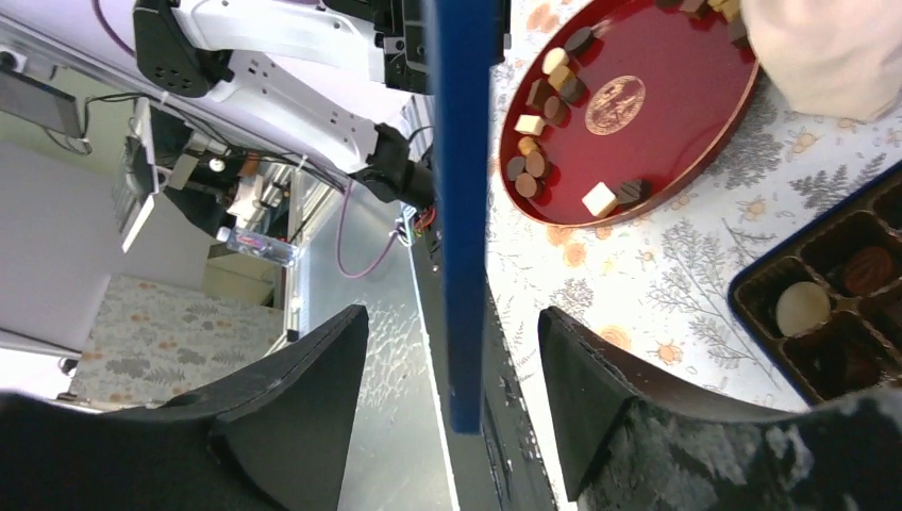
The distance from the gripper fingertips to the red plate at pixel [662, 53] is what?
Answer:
roughly 45 cm
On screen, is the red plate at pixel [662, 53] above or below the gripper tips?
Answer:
above
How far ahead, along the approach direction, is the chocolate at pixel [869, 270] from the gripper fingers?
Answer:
roughly 9 cm
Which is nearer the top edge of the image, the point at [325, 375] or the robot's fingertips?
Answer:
the robot's fingertips
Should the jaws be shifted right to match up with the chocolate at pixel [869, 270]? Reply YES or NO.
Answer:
YES
